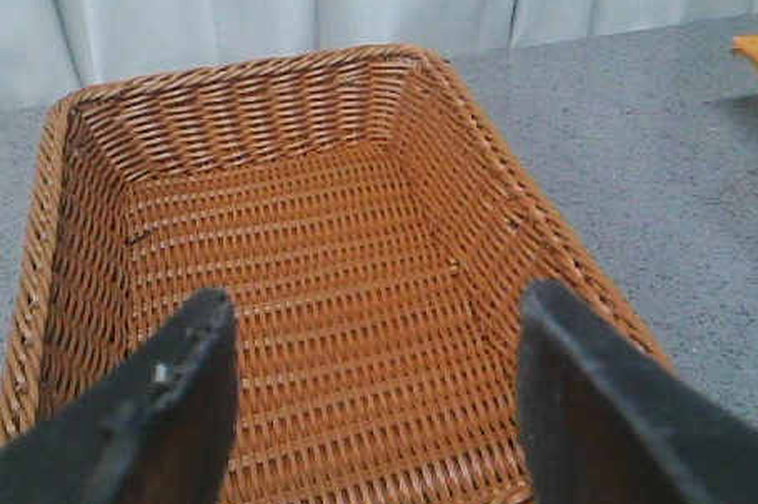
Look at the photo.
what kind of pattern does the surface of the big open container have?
a woven, wicker-like pattern
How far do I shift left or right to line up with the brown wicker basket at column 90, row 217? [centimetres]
About 14.6cm left, I think.
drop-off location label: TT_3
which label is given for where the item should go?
it should go to TT_3.
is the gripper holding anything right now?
no, there's nothing between its fingers.
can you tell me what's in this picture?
an empty brown wicker basket sits on a speckled grey surface with pale folded material behind it and two dark gripper fingers in front.
